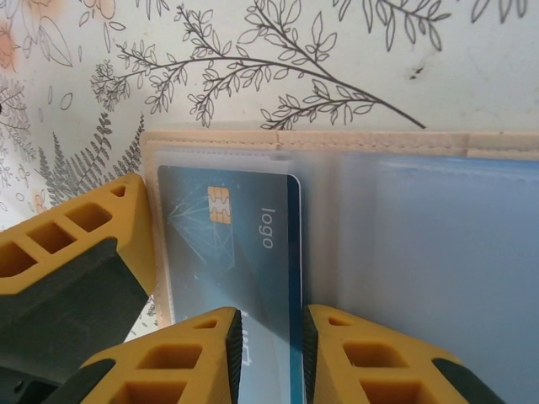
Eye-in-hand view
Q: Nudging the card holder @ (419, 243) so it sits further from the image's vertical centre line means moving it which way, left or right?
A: right
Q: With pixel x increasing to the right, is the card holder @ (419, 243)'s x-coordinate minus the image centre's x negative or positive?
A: positive
